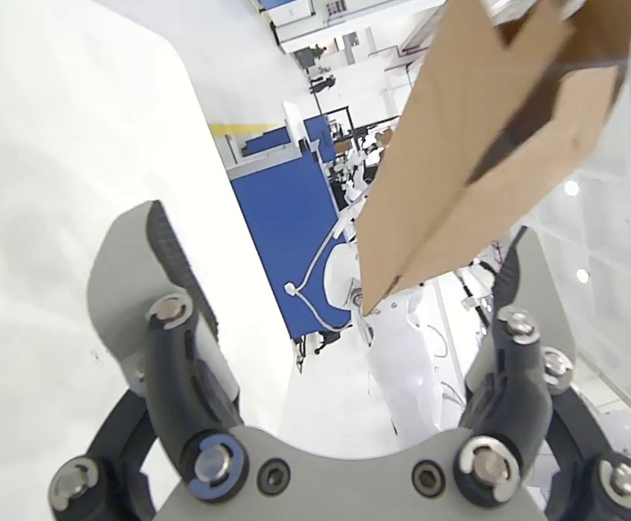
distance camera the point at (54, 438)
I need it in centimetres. 23.4 centimetres
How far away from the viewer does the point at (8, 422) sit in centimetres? 21.0 centimetres
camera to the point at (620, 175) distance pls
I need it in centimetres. 414.9 centimetres
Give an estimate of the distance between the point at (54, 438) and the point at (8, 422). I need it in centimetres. 3.2 centimetres
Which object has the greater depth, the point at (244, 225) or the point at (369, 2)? The point at (369, 2)
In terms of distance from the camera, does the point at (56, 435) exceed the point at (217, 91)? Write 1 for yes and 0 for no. 0
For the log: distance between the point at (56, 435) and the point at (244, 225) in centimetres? 46.4 centimetres
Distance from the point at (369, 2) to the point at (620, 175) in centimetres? 440.8 centimetres
